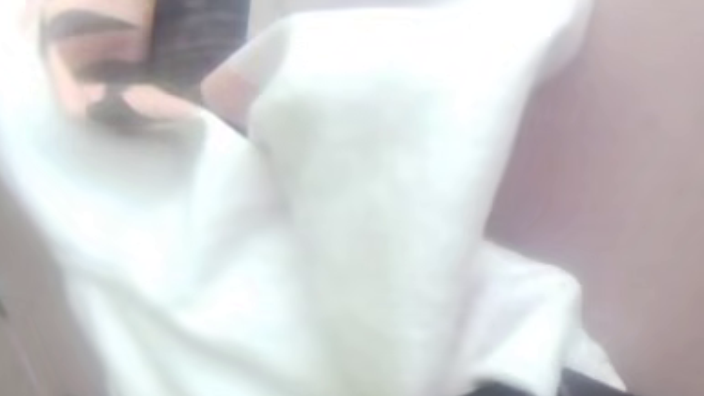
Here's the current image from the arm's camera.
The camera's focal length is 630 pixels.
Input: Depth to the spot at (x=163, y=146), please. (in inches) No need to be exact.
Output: 6
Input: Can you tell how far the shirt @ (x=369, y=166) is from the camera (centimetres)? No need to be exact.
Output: 12
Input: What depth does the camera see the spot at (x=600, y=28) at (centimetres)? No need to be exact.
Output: 12
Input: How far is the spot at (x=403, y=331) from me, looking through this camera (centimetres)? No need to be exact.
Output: 11
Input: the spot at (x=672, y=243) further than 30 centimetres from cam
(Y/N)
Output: N
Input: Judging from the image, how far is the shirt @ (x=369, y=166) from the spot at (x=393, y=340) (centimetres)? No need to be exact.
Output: 3
